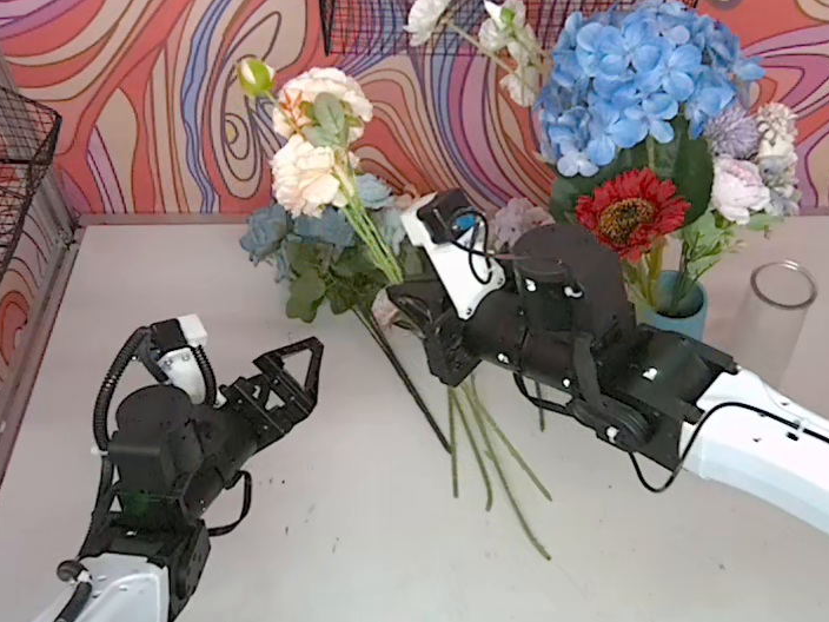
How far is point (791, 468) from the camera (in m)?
0.509
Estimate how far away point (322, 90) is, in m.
0.671
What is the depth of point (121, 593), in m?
0.579
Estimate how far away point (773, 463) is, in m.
0.515
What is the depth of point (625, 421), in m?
0.558
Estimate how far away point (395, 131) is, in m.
1.185
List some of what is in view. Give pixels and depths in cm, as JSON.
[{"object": "bright blue hydrangea stem", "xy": [629, 71], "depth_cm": 67.3}, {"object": "white poppy flower stem", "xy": [502, 35], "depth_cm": 80.7}]
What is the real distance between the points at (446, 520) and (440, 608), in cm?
9.9
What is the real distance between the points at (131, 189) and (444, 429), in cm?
59.3
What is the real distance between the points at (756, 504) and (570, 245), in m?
0.200
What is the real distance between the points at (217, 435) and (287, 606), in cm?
49.6
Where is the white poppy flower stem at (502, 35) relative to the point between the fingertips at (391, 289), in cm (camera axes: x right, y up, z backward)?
10.0, 23.8, -6.4
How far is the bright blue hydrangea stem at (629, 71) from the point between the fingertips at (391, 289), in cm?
26.3
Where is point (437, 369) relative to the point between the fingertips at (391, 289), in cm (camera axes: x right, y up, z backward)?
4.0, -6.4, 6.8
